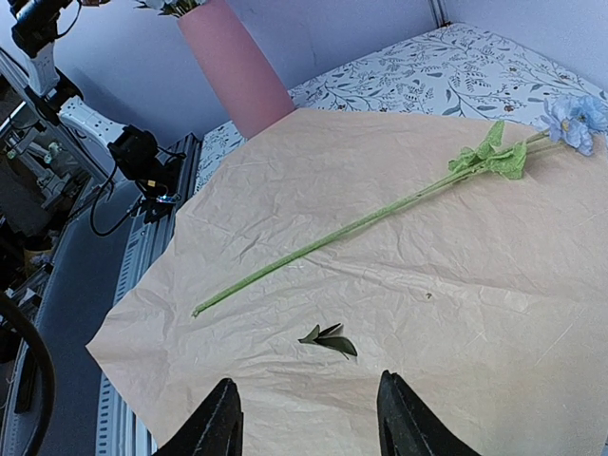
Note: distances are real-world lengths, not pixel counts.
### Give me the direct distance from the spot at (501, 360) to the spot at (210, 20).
Around 57.3 cm

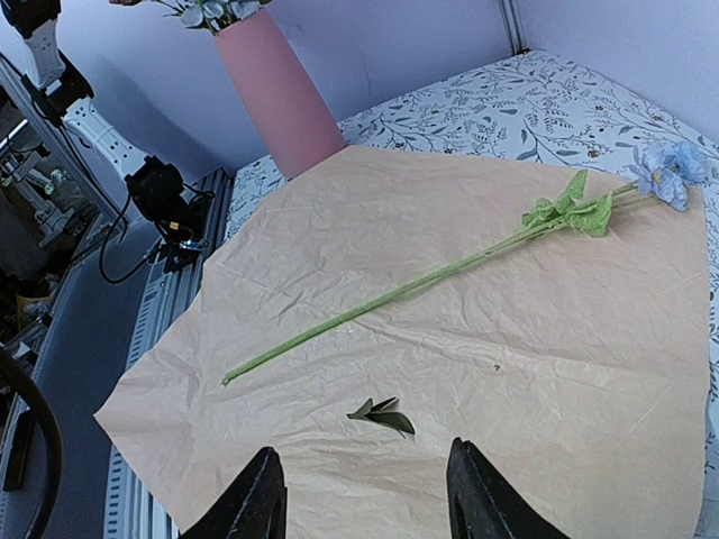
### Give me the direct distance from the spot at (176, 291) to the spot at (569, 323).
Around 51.9 cm

